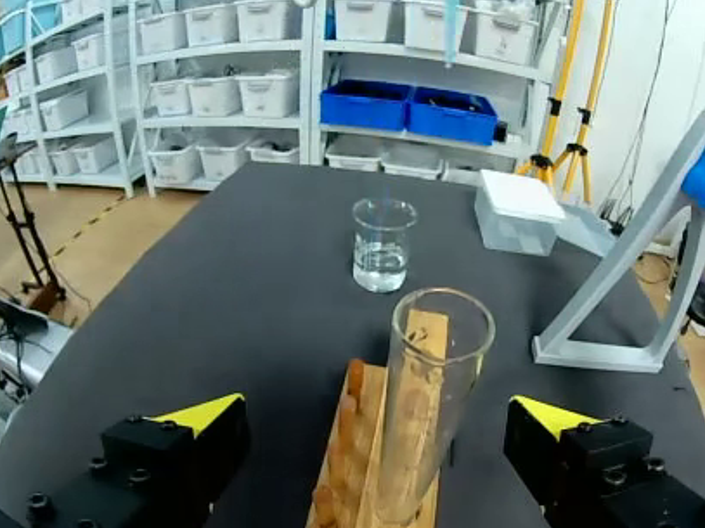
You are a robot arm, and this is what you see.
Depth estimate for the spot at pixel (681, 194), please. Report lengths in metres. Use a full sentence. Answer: The camera's distance to the spot at pixel (681, 194) comes out to 0.18 metres.
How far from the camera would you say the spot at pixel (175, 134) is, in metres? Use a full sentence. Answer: In camera coordinates, the spot at pixel (175, 134) has a depth of 2.29 metres.
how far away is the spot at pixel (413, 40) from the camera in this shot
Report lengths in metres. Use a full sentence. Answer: The distance between the lens and the spot at pixel (413, 40) is 1.40 metres.
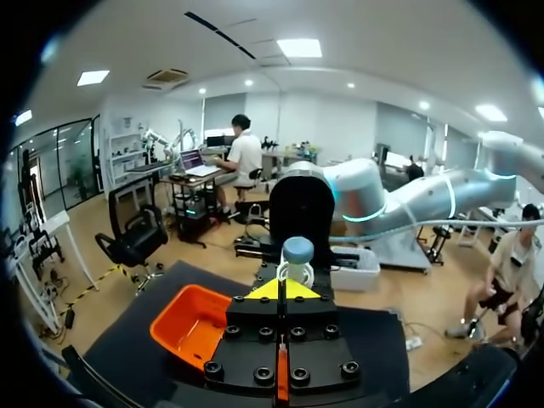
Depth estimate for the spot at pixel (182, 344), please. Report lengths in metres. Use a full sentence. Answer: The camera's distance to the spot at pixel (182, 344) comes out to 0.26 metres.
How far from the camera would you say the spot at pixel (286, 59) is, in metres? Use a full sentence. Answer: In camera coordinates, the spot at pixel (286, 59) has a depth of 2.34 metres.
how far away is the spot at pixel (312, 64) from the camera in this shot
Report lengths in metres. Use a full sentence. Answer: The distance between the lens and the spot at pixel (312, 64) is 2.46 metres.
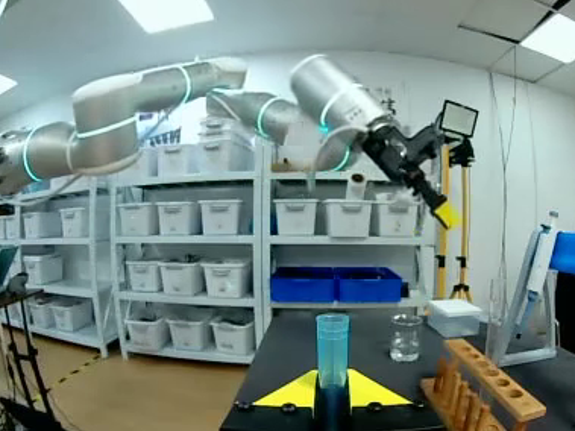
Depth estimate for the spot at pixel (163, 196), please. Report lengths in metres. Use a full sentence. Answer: The camera's distance to the spot at pixel (163, 196) comes out to 2.66 metres.
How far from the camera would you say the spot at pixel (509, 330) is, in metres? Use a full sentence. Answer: In camera coordinates, the spot at pixel (509, 330) has a depth of 0.47 metres.
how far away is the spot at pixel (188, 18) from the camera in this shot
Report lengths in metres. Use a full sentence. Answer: The distance between the lens and the spot at pixel (188, 18) is 2.06 metres.
